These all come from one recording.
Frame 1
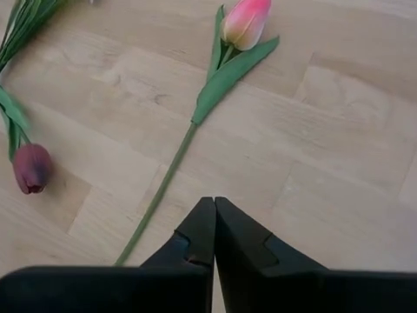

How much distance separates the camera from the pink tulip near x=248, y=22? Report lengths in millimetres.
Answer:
roughly 223 mm
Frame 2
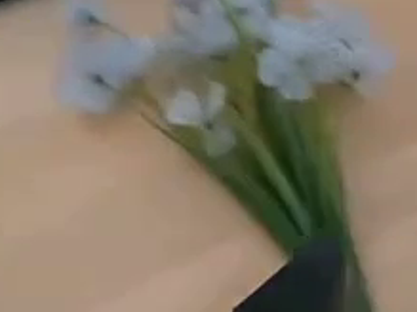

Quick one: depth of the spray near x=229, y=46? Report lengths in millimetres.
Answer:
roughly 288 mm
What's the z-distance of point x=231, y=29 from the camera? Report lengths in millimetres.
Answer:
roughly 288 mm
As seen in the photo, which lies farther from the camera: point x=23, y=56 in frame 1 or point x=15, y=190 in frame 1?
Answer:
point x=23, y=56 in frame 1
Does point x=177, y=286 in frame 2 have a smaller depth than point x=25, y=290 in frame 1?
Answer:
no
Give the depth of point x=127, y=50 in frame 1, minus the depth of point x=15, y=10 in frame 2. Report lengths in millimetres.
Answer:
-50 mm
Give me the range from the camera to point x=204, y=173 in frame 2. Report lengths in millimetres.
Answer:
roughly 299 mm
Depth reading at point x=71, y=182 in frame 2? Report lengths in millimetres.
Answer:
roughly 299 mm
